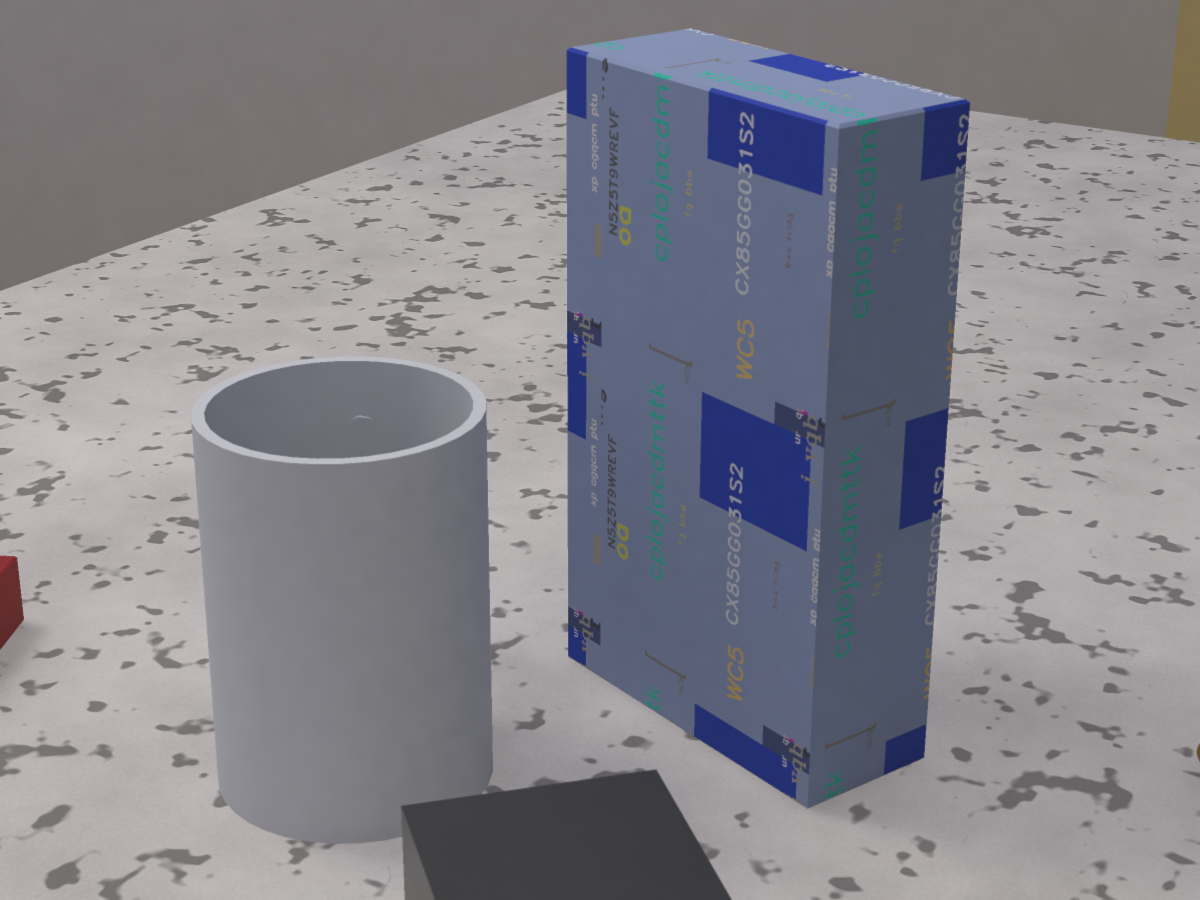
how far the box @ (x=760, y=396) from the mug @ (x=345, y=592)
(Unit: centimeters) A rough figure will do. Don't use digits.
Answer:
Ten centimetres
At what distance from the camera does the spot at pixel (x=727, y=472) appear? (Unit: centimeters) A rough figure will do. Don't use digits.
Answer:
Fifty-one centimetres
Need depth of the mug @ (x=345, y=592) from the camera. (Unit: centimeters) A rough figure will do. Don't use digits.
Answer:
Forty-seven centimetres
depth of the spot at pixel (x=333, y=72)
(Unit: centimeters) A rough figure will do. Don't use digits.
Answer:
Three hundred thirty-four centimetres
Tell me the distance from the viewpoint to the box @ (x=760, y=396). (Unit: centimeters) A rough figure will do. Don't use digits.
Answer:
Forty-nine centimetres
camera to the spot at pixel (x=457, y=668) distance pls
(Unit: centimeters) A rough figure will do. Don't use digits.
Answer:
Fifty centimetres
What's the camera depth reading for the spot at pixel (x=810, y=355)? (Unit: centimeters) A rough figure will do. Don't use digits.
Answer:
Forty-seven centimetres
